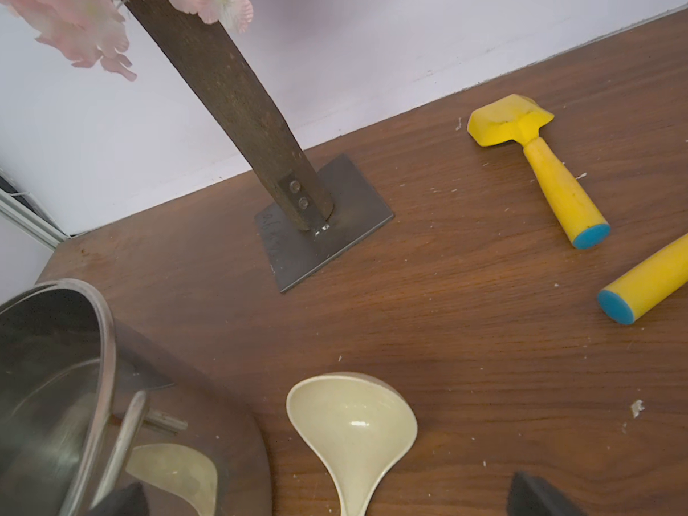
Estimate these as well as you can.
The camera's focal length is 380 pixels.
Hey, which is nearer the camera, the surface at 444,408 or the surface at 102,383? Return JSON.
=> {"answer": "surface at 102,383"}
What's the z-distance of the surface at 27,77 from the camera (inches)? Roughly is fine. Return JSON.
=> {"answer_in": 22}
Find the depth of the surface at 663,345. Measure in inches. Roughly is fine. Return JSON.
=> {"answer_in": 10}
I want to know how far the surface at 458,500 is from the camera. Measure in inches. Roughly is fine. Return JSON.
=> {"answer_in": 10}
